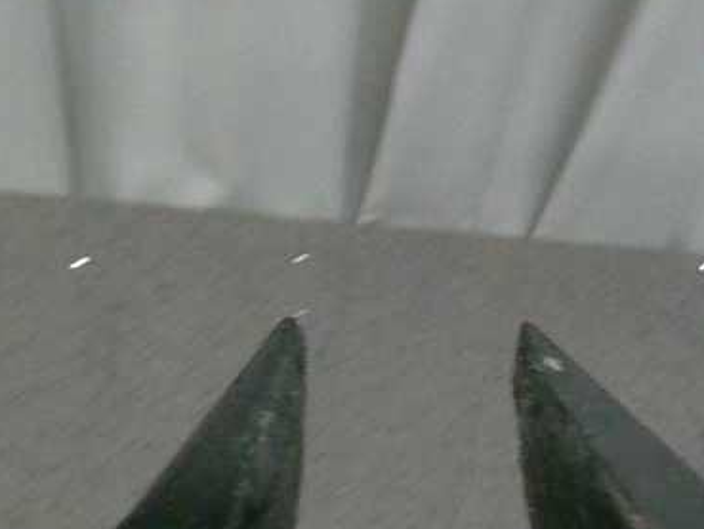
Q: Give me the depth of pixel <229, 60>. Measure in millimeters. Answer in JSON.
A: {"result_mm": 469}
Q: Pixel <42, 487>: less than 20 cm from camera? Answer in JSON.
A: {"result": false}
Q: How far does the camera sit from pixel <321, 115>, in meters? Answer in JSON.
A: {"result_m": 0.492}
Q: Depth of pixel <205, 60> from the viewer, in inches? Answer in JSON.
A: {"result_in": 18.5}
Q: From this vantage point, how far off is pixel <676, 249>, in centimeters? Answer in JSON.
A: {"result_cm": 56.8}
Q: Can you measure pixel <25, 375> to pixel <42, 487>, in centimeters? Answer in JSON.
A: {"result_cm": 7.2}
